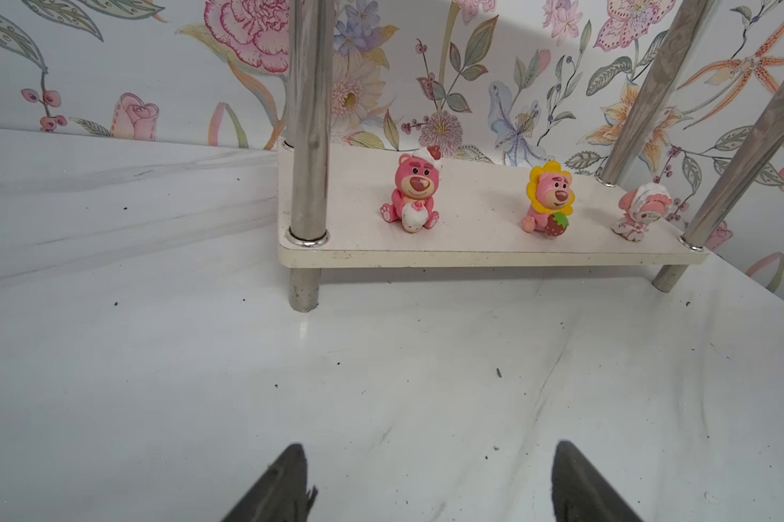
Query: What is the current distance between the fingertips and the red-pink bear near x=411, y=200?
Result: 0.230 meters
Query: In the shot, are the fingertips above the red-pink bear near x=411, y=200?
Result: no
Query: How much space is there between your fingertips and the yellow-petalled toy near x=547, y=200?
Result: 0.297 meters
